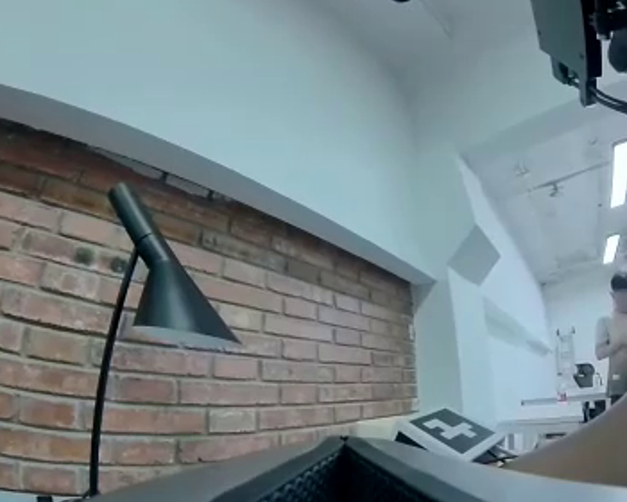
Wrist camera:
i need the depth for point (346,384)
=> around 72.9 cm
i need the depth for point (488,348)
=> around 109.7 cm
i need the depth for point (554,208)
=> around 305.1 cm
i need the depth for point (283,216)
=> around 72.4 cm
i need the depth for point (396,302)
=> around 104.6 cm
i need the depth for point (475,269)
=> around 116.2 cm
